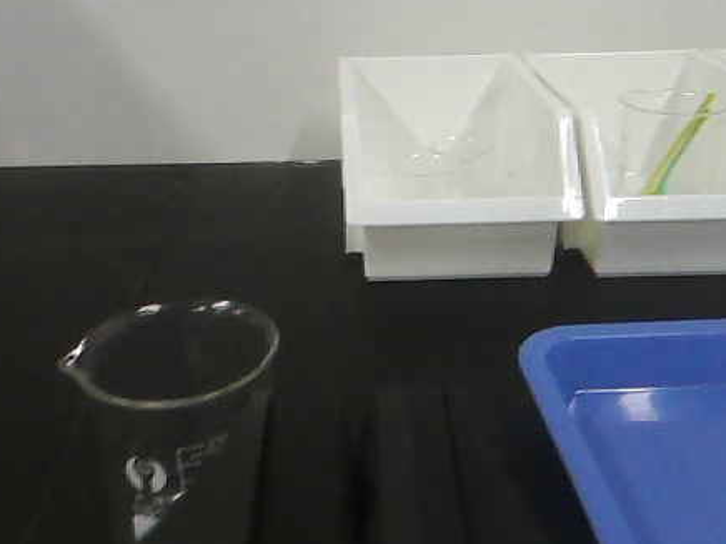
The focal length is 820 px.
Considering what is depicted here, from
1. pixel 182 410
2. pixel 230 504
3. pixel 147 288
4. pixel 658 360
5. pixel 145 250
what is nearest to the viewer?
pixel 230 504

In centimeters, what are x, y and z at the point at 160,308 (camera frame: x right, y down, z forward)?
(-8.5, 1.5, 34.7)

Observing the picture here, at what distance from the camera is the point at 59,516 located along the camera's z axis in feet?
1.25

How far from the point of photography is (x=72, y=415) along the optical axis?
0.45 metres

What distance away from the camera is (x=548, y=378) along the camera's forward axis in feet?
1.36

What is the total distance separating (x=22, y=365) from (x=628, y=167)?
0.45 m

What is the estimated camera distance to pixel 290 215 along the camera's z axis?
68.6 cm

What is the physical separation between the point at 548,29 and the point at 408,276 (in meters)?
0.33

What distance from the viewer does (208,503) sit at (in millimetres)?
87

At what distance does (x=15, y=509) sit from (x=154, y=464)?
123 mm

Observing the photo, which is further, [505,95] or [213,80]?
[213,80]

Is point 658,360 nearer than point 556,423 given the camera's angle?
No

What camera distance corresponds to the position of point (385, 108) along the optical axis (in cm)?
72.0

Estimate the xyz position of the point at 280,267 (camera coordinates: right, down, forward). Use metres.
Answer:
(-0.061, -0.004, 0.600)

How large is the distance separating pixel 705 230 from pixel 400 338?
0.729 ft

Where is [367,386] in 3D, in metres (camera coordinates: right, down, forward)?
(0.002, 0.065, 0.465)

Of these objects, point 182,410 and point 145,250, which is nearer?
point 182,410

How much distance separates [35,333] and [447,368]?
261mm

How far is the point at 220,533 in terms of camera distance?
0.08m

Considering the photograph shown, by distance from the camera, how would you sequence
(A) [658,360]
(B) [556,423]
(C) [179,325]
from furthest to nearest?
(A) [658,360] → (B) [556,423] → (C) [179,325]

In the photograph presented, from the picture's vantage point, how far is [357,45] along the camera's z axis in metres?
0.76

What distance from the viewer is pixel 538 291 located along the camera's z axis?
0.56 meters

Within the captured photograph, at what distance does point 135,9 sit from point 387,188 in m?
0.33
